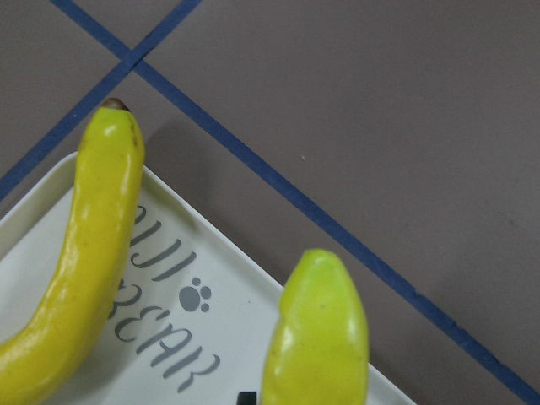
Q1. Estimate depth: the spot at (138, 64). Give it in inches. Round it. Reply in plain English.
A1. The camera is separated from the spot at (138, 64) by 10 in.

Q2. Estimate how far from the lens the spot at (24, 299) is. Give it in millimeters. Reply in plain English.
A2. The z-distance from the camera to the spot at (24, 299) is 227 mm.

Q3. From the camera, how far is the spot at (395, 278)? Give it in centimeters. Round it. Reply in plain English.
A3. The z-distance from the camera to the spot at (395, 278) is 24 cm.

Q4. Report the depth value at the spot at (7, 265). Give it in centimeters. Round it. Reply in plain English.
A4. The distance between the lens and the spot at (7, 265) is 23 cm.

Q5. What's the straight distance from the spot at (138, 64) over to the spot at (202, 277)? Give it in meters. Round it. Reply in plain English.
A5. The segment joining the spot at (138, 64) and the spot at (202, 277) has a length of 0.14 m.

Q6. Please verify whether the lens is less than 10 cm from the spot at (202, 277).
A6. No

